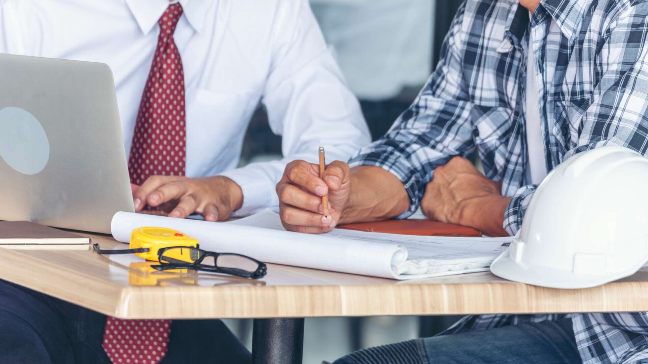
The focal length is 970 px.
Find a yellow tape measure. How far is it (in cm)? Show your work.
Position in the image: (159, 241)
Endpoints: (130, 241), (197, 241)
Apparent size = 197 − 130 = 67 px
True size ≈ 6.9 cm
Distance from the camera = focal length × true size ÷ apparent size = 970 × 6.9 ÷ 67 = 99.9 cm
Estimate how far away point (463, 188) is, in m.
1.548
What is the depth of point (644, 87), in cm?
119.3
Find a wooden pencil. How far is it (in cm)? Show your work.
Position in the image: (322, 177)
Endpoints: (321, 146), (326, 216)
Apparent size = √((326 − 321)² + (216 − 146)²) = 70 px
True size ≈ 8.8 cm
Distance from the camera = focal length × true size ÷ apparent size = 970 × 8.8 ÷ 70 = 121.9 cm
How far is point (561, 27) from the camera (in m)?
1.348
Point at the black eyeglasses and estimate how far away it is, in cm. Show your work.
Position in the image: (201, 260)
Endpoints: (92, 246), (266, 268)
Apparent size = √((266 − 92)² + (268 − 246)²) = 175 px
True size ≈ 17.4 cm
Distance from the camera = focal length × true size ÷ apparent size = 970 × 17.4 ÷ 175 = 96.4 cm
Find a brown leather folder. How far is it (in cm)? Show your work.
Position in the image: (414, 228)
Endpoints: (338, 225), (481, 233)
Apparent size = √((481 − 338)² + (233 − 225)²) = 143 px
True size ≈ 20.2 cm
Distance from the camera = focal length × true size ÷ apparent size = 970 × 20.2 ÷ 143 = 137.0 cm
